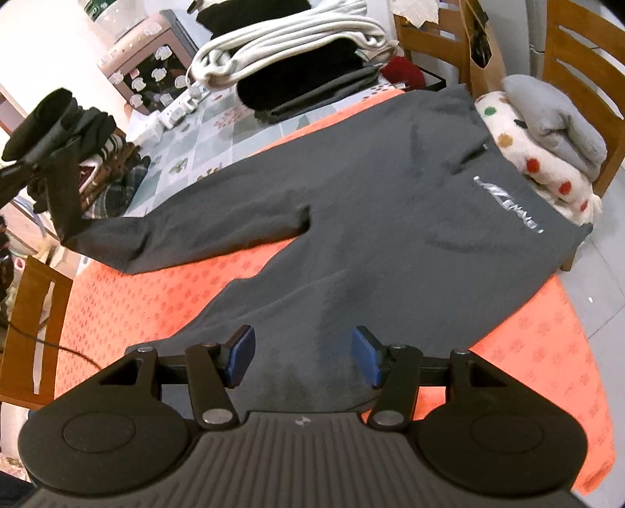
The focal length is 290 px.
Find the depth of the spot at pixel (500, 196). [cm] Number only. 22.7
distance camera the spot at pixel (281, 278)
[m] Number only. 0.275
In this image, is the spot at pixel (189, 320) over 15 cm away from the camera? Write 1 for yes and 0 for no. 1
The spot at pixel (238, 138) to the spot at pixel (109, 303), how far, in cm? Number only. 38.3
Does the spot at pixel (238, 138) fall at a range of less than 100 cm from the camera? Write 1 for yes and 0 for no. 1
